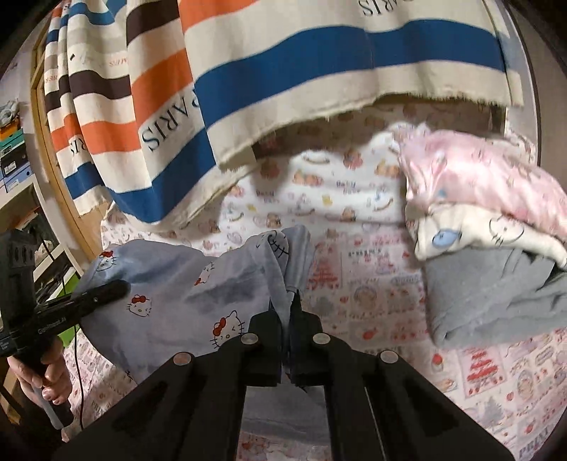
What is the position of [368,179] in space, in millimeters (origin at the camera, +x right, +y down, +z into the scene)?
(134, -94, 317)

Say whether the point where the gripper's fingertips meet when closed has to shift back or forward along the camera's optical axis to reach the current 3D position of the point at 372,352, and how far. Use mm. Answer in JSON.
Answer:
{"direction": "forward", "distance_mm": 56}

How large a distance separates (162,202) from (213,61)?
23.1 centimetres

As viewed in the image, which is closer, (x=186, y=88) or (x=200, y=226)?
(x=186, y=88)

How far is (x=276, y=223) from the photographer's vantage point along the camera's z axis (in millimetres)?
398

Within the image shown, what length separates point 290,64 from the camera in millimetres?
192

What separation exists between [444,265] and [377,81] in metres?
0.265

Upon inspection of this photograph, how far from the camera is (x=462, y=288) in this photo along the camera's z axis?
14.2 centimetres

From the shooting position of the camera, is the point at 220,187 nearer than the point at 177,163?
No

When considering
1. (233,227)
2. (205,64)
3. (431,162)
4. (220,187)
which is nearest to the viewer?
(431,162)

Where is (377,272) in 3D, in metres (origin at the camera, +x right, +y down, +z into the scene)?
(0.127, 0.044, 0.275)

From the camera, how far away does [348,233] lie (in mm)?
366

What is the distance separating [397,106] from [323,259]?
331mm

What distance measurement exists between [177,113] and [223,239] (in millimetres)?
269

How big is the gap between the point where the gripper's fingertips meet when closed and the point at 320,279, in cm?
17.4

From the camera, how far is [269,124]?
24.5 cm

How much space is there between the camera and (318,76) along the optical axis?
0.192m

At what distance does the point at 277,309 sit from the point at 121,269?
7.09 inches

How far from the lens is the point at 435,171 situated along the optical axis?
0.151 meters

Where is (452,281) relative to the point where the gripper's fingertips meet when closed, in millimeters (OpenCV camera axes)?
(158, 3, 29)

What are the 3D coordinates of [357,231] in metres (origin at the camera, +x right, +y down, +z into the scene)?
(0.127, -0.013, 0.361)

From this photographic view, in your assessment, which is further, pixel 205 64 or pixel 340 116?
pixel 340 116

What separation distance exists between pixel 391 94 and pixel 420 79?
12.1 centimetres

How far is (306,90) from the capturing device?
0.207m

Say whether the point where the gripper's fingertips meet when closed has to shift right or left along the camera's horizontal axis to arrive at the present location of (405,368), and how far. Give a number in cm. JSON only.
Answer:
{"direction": "right", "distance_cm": 4.1}

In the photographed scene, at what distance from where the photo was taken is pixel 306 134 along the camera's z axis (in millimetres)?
392

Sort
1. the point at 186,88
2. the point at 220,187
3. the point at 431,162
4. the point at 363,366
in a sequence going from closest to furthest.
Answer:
the point at 363,366, the point at 431,162, the point at 186,88, the point at 220,187
